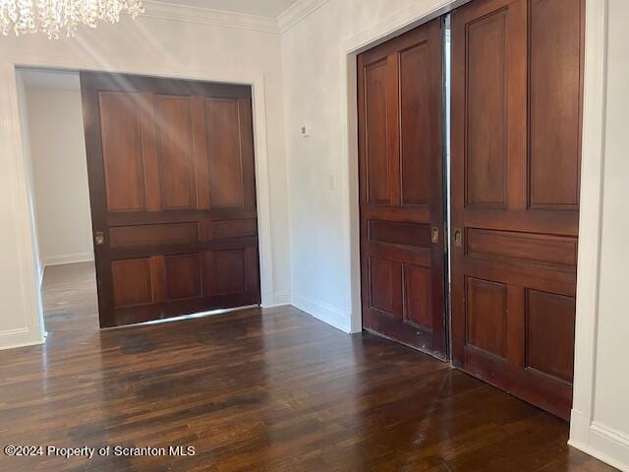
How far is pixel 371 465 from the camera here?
2.00m

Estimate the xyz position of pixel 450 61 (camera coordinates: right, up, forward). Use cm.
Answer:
(81, 104, 281)

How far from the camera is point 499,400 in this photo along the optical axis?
2.54 metres

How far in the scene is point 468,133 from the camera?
2734 mm

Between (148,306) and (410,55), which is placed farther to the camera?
(148,306)

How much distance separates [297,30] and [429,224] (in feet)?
7.51

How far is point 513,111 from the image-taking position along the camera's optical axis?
8.00 ft

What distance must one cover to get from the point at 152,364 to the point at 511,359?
89.9 inches

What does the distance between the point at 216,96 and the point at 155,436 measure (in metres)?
3.08

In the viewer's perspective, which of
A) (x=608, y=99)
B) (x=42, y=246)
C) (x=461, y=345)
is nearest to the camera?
(x=608, y=99)

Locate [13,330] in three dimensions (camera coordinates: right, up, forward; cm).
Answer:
(-233, -73, 365)

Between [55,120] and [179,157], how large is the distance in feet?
14.3

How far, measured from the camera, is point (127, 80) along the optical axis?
4.04m

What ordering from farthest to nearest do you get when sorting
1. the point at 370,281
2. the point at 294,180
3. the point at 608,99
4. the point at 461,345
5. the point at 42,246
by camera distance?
the point at 42,246 → the point at 294,180 → the point at 370,281 → the point at 461,345 → the point at 608,99

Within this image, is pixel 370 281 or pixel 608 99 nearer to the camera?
pixel 608 99

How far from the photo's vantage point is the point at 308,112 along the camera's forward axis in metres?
4.15

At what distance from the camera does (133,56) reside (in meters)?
3.98

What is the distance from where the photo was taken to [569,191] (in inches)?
86.4

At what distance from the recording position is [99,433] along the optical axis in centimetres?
232

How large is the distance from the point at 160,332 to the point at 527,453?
2906mm

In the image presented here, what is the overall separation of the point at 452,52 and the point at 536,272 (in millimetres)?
1363

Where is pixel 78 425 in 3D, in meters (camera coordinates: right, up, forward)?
(-1.21, -0.97, 2.41)
